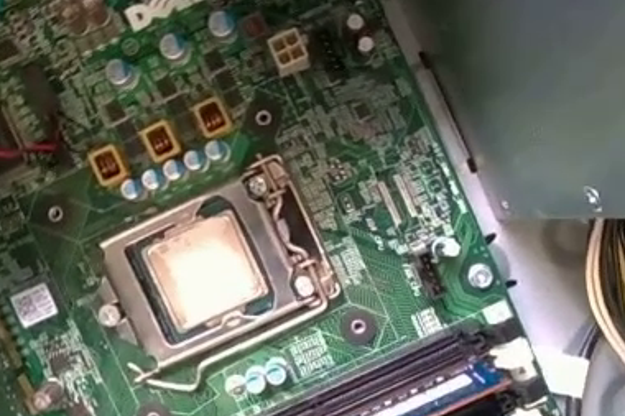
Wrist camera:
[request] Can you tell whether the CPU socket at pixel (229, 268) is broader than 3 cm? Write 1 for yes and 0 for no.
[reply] 1
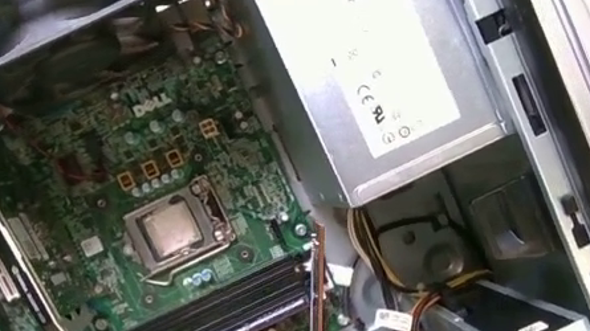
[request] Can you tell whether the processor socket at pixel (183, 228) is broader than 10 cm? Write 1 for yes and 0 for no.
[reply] 0
